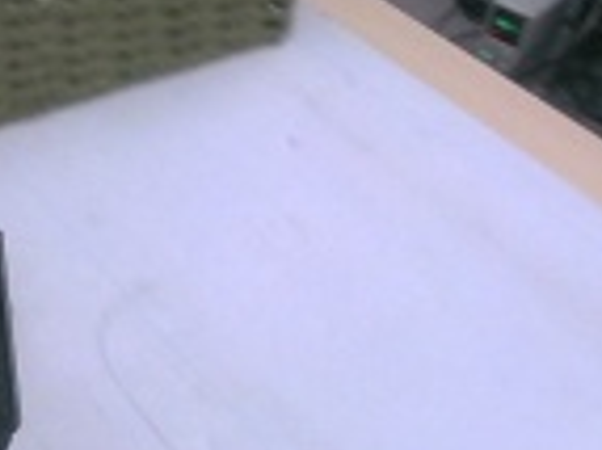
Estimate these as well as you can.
Can you tell how far point (439,119) is from the camera?
A. 0.756 m B. 0.448 m
B
Which is nearer to the camera, would you say: point (191,195) or point (574,170)?
A. point (191,195) B. point (574,170)
A
Would you say point (549,229) or point (595,119) is farther from the camera?
A. point (549,229) B. point (595,119)
B
Range to point (199,380)?
A. 0.577 m B. 0.306 m
B
How far is point (44,128) from me, looking through this camera?
A. 0.605 m B. 0.398 m
B
